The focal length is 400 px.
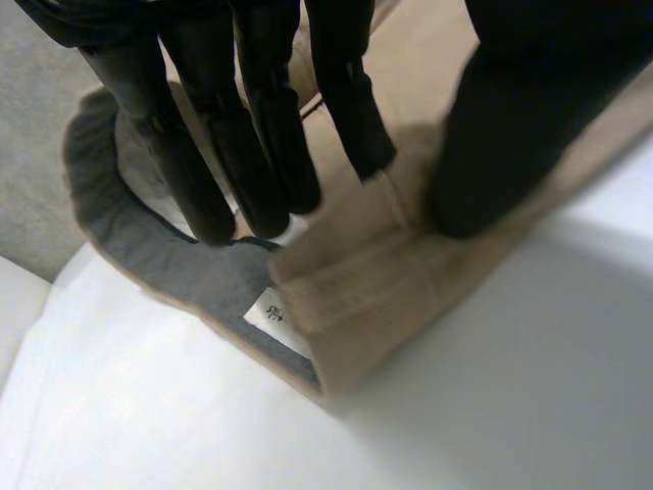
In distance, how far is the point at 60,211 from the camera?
1.935ft

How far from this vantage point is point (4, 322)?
18.22 inches

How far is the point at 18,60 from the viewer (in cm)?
51.2

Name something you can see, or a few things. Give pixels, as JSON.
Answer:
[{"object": "white tag", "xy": [277, 311]}]

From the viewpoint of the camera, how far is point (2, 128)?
20.76 inches

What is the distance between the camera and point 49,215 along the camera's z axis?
0.59m

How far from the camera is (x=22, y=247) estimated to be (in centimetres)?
58.5

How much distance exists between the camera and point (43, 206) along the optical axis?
0.58 metres

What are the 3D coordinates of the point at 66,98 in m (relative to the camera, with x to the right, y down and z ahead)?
(-0.359, -0.206, 0.546)

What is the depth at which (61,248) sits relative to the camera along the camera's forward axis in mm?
606
